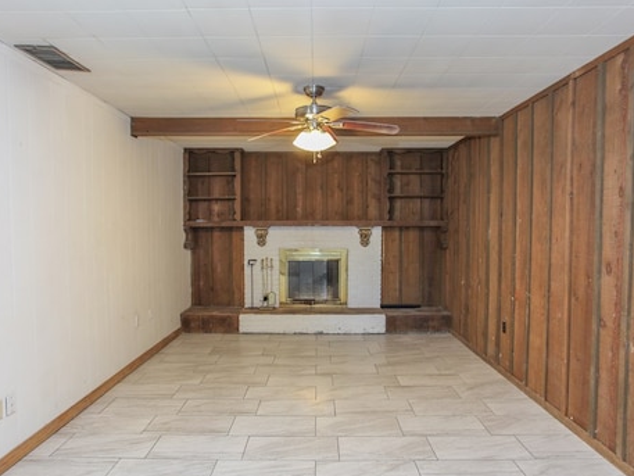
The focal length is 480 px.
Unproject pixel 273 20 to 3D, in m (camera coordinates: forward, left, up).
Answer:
(2.59, 0.23, 1.16)

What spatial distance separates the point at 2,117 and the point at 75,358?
184 cm

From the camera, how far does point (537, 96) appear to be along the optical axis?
4.01 meters

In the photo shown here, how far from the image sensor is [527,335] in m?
4.20

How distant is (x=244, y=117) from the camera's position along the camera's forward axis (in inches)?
186

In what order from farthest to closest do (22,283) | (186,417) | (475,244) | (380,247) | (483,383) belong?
1. (380,247)
2. (475,244)
3. (483,383)
4. (186,417)
5. (22,283)

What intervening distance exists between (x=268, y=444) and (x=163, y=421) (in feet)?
3.03

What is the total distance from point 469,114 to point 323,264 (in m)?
3.14

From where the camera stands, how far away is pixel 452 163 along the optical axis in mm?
6628

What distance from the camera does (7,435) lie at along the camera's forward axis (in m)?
2.85

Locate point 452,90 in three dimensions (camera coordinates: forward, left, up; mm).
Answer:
(3936, -1104, 1193)

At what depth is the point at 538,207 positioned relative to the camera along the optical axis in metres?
3.99

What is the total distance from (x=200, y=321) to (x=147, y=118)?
115 inches

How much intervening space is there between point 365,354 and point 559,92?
10.9 ft

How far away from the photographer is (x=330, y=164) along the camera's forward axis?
721cm

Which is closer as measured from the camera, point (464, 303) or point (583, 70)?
point (583, 70)

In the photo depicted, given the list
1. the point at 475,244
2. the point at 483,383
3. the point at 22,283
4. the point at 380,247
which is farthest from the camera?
the point at 380,247

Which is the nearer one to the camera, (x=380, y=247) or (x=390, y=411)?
(x=390, y=411)

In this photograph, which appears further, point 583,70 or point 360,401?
point 360,401

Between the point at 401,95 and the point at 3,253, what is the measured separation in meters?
3.10

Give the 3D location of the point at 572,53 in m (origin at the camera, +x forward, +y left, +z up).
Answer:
(3.10, -1.63, 1.17)

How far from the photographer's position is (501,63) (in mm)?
3286

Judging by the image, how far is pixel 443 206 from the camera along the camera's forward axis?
7107 millimetres
